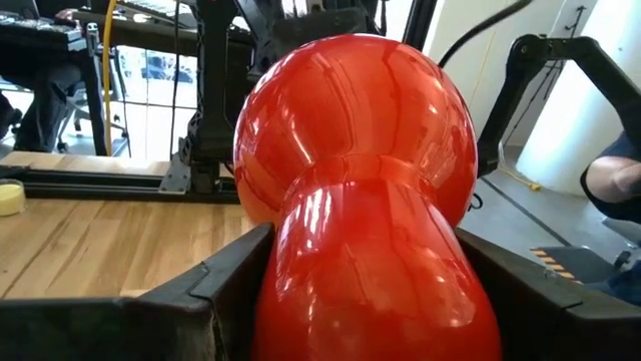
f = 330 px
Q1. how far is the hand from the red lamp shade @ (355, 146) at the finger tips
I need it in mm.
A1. The gap is 32 mm.

